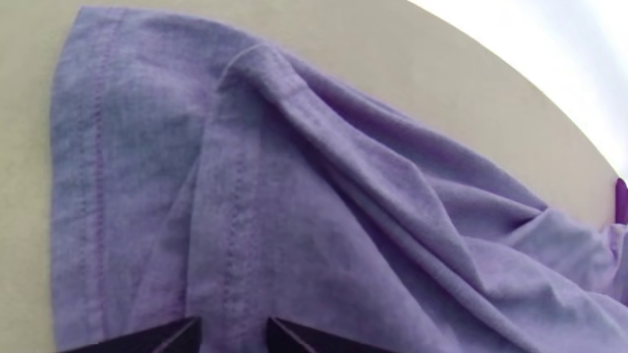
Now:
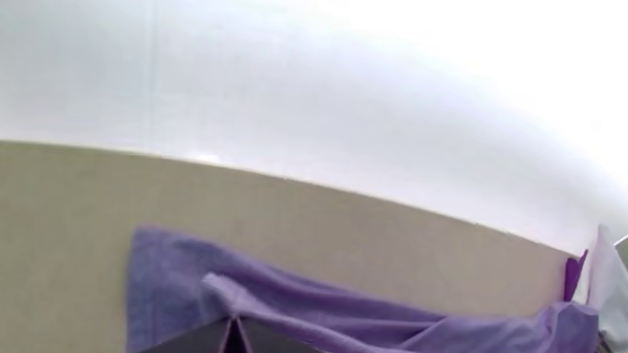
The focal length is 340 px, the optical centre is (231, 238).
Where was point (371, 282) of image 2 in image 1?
[466, 131]
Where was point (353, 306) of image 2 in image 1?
[456, 159]
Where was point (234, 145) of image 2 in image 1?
out of view
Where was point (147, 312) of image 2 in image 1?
[87, 146]
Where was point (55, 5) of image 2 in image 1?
out of view
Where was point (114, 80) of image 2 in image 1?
out of view
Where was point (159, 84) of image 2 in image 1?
out of view
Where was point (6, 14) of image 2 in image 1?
out of view
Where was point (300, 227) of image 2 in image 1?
[363, 29]
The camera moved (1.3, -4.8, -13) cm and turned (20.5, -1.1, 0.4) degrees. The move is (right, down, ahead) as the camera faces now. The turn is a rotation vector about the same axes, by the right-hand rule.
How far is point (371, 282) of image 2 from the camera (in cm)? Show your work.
In image 1: (466, 131)
Lens distortion: too large to triangulate
Estimated depth ~ 30.3 cm
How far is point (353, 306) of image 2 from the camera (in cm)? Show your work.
In image 1: (456, 159)
Lens distortion: too large to triangulate
Estimated depth ~ 27.6 cm
